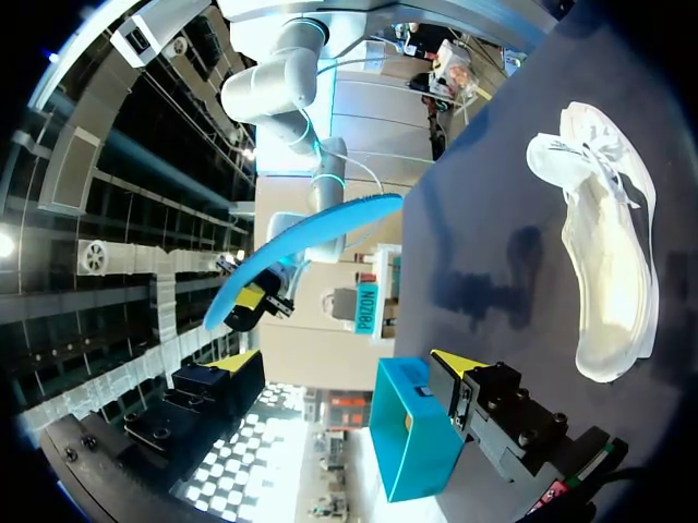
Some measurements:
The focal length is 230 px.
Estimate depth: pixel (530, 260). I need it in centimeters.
27.6 centimeters
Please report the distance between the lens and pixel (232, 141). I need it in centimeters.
507.8 centimeters
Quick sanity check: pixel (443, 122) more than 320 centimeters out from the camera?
no
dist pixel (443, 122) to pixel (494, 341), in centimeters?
259.6 centimeters
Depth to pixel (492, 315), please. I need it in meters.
0.367 meters
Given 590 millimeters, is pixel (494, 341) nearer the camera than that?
yes
